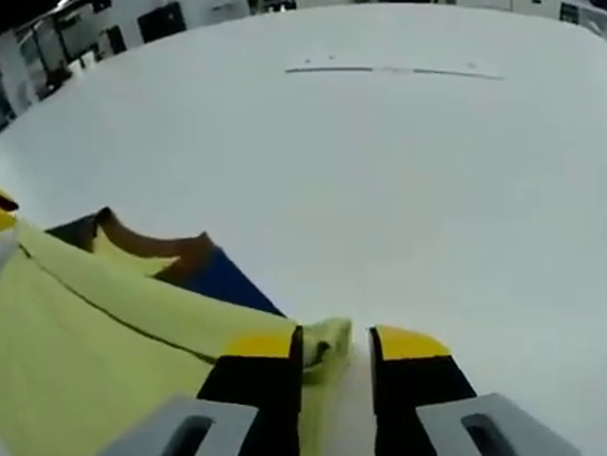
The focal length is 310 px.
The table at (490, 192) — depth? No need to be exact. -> Approximately 178 millimetres.
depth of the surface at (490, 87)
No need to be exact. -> 276 millimetres, roughly.
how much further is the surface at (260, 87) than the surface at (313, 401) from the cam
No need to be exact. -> The surface at (260, 87) is 254 millimetres farther back.
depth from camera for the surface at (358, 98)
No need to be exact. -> Close to 297 millimetres.
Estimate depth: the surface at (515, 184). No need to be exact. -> Estimated at 177 millimetres.
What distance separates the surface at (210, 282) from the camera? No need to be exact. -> 172 millimetres.
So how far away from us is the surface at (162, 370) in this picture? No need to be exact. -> 136 millimetres.
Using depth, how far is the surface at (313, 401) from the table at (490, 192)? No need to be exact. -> approx 165 millimetres
